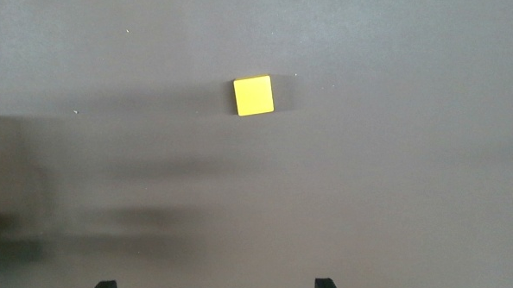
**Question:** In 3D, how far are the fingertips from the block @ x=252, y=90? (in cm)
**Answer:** 33.8

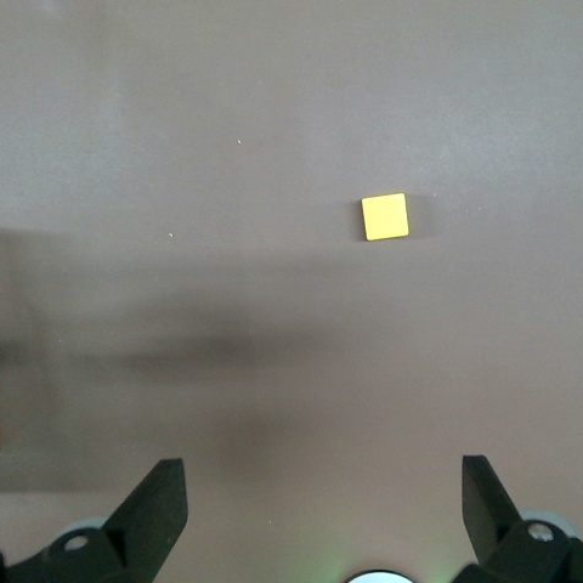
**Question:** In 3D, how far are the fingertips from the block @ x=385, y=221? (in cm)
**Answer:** 42.0

